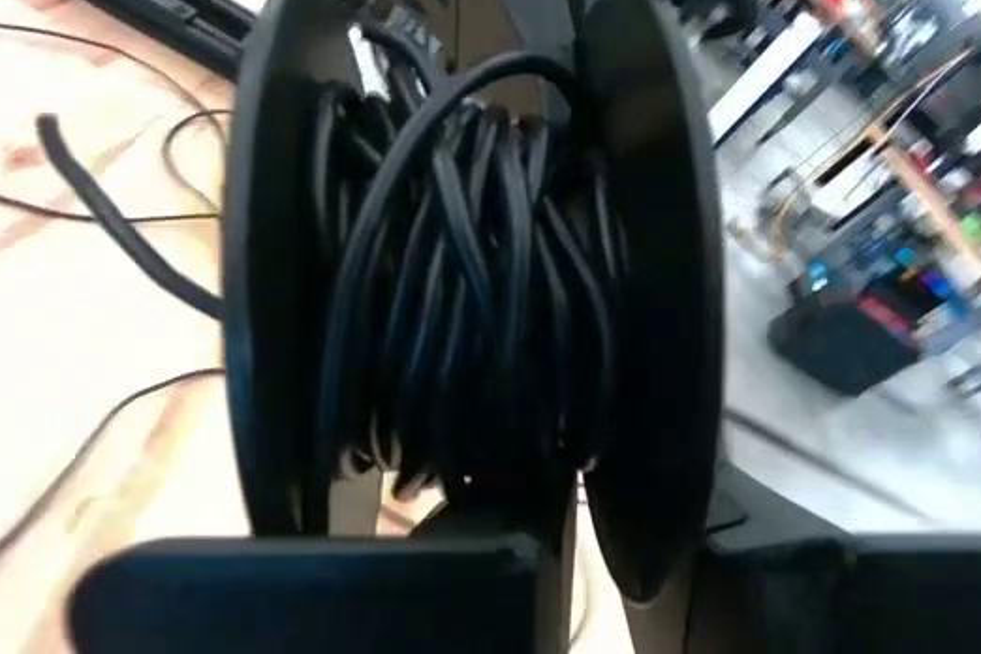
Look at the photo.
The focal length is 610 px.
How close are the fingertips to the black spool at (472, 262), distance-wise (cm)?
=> 4.7 cm
